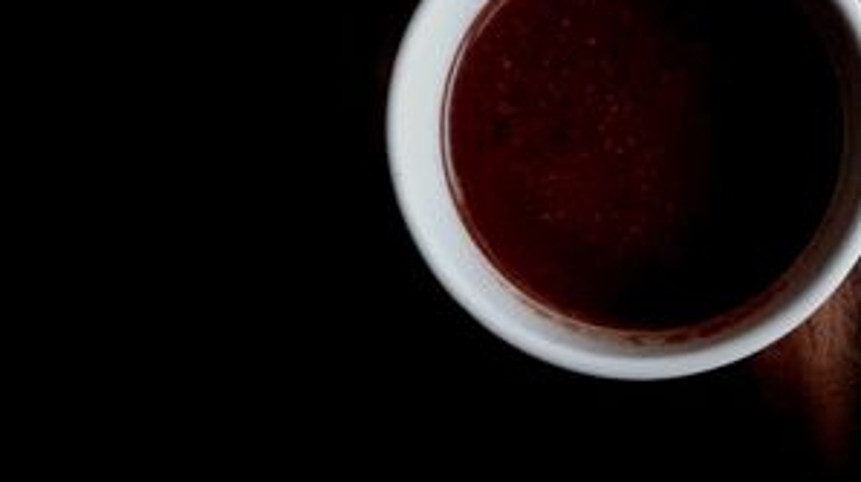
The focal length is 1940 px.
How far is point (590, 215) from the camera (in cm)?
34.6
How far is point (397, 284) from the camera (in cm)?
39.0
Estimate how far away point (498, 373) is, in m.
0.392
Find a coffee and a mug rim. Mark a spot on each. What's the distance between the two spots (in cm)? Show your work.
Coffee: pixel (642, 131), depth ≈ 34.7 cm
Mug rim: pixel (567, 333), depth ≈ 33.8 cm
Gap across the image ≈ 3.8 cm
Depth gap = 34.7 − 33.8 = 0.9 cm
Straight-line distance = √(gap across the image² + depth gap²) = √(3.8² + 0.9²) = 3.9 cm
